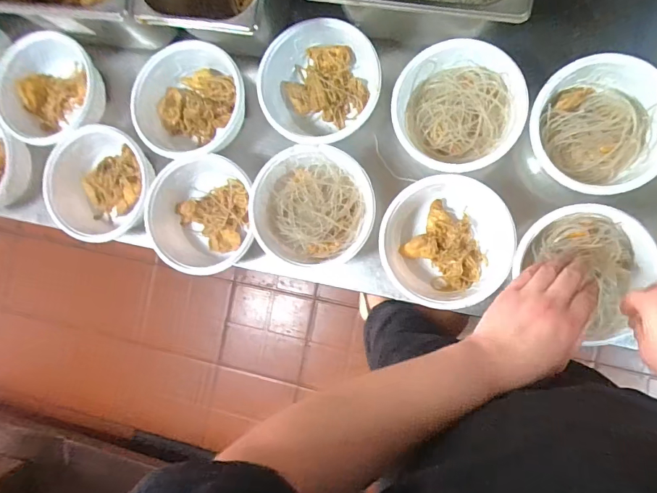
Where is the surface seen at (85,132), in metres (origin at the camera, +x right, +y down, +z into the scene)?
(-0.363, -0.171, 0.661)

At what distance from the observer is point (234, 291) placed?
1.516 m

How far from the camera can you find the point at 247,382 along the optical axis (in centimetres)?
153.1

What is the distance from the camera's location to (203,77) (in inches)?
26.04

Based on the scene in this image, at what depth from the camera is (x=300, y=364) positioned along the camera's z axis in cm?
148.2

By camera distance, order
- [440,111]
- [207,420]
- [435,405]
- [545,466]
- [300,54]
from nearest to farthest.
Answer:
[545,466], [435,405], [440,111], [300,54], [207,420]

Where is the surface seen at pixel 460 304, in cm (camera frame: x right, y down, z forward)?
(17.6, 7.7, 54.5)

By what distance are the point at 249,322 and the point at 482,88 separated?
119.7cm

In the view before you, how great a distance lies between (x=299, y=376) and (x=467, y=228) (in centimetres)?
107.6

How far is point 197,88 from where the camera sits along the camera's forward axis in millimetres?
661

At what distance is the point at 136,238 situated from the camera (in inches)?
28.04

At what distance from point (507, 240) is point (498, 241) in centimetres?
1.2

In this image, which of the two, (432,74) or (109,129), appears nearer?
(432,74)

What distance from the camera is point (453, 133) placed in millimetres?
560

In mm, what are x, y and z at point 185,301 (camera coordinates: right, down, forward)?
(-517, 200, 1574)

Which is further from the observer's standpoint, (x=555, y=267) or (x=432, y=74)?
(x=432, y=74)

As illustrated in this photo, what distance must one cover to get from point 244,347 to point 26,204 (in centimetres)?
92.1

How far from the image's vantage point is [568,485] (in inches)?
9.85

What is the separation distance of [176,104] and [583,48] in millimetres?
602

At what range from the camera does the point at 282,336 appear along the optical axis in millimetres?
1481

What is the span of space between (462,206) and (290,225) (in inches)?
9.73

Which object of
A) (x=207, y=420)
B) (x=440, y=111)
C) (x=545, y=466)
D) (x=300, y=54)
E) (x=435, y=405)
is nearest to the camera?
(x=545, y=466)

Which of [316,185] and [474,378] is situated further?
[316,185]
